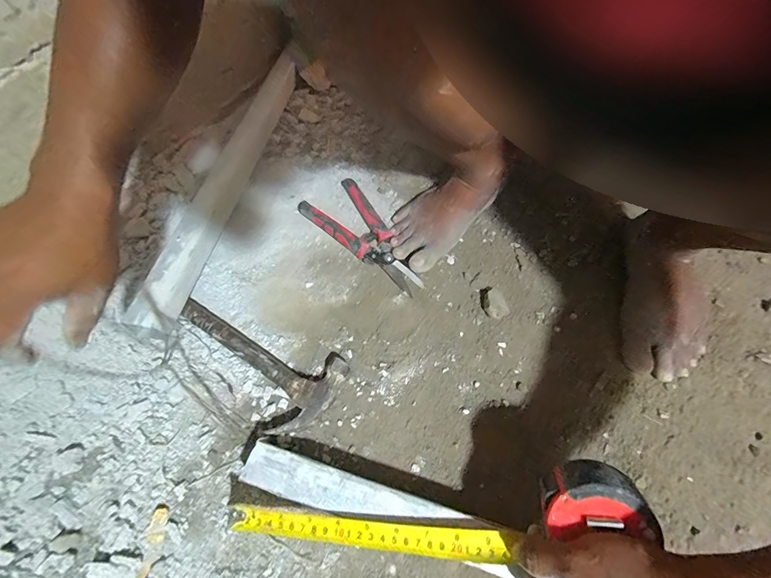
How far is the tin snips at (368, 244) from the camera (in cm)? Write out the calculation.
Edges: (297, 206), (412, 295)
Actual size ≈ 20.3 cm
Size in the image = sqrt((412 - 297)^2 + (295 - 206)^2) = 145 px
Focal length ≈ 350 px
Distance from the camera = focal length * actual size / size in the image = 350 * 20.3 / 145 = 49.0 cm
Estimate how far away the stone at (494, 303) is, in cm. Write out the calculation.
Edges: (486, 287), (500, 318)
Actual size ≈ 4.4 cm
Size in the image = sqrt((500 - 486)^2 + (318 - 287)^2) = 34 px
Distance from the camera = focal length * actual size / size in the image = 350 * 4.4 / 34 = 45.3 cm
